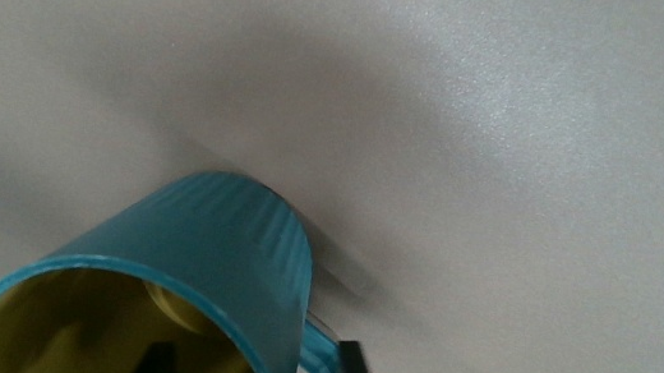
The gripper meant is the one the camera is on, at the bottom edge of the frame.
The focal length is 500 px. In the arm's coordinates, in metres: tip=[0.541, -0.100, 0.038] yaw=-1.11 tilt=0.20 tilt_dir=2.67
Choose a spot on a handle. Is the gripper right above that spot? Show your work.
Handle: at (319, 351)
Going straight down, the gripper lands at: (277, 305)
Offset right in the picture ≈ 0.019 m
Offset up in the picture ≈ -0.016 m
Picture right, in the arm's axes = (cos(yaw), sin(yaw)) = (cos(-1.11), sin(-1.11)) = (0.445, -0.896)
Picture up, in the arm's axes = (-sin(yaw), cos(yaw)) = (0.896, 0.445)
Move = offset right × picture right + offset up × picture up = 0.019 × (0.445, -0.896) + (-0.016) × (0.896, 0.445) = (-0.006, -0.024) m
Target = tip + move = (0.541, -0.100) + (-0.006, -0.024) = (0.535, -0.124) m
Distance to move = √((-0.006)² + (-0.024)²) = 0.025 m
Lined up (within 0.02 m)? 0.025 ≥ 0.02, so no
